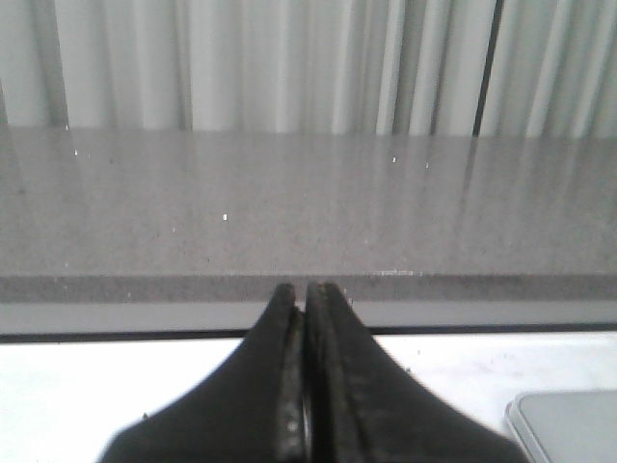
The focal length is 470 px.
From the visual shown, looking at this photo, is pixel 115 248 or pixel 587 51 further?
pixel 587 51

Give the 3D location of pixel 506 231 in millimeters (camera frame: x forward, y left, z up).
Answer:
(662, -275, -29)

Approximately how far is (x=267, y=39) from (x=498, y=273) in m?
0.75

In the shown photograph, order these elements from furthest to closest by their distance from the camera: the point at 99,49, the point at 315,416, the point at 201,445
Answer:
the point at 99,49 > the point at 315,416 > the point at 201,445

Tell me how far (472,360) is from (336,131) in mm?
701

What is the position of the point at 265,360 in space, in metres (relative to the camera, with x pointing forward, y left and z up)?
(0.082, 0.008, -0.026)

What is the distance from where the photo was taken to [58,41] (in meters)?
1.03

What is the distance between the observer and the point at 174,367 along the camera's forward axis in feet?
1.74

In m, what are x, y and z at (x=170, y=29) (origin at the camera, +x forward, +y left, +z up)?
(1.049, 0.307, 0.398)

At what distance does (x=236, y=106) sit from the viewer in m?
1.13

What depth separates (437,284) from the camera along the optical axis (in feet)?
1.83

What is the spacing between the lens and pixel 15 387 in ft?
1.63

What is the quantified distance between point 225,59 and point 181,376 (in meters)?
0.76

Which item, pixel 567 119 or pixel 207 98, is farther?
pixel 567 119

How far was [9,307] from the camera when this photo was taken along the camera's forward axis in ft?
1.76

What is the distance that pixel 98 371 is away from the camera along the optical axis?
0.52 metres

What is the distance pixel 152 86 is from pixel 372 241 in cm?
70.5

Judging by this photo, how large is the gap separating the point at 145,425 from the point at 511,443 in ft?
0.15

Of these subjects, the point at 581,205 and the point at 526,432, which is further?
the point at 581,205

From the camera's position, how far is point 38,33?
3.350 feet

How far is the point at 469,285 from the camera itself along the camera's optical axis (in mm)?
560

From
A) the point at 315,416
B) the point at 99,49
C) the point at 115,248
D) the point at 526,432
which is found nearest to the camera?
the point at 315,416

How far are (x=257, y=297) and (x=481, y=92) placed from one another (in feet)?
2.77
